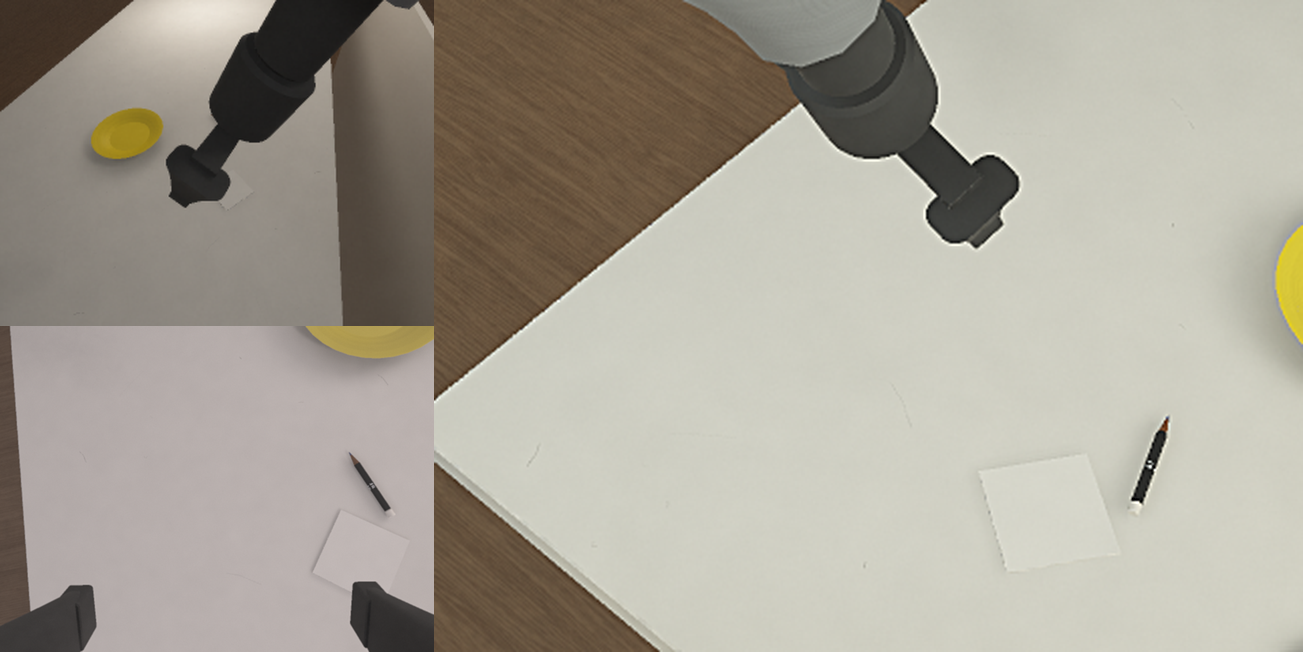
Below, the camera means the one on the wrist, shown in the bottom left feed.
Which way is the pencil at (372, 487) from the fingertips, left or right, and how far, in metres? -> Should be 0.170 metres right.
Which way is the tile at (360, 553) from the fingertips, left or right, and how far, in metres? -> Should be 0.152 metres right.
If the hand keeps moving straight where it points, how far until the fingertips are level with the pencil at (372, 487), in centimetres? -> Roughly 26.3 centimetres ahead of the tips.
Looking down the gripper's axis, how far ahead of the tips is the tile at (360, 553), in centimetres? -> Approximately 23.7 centimetres.
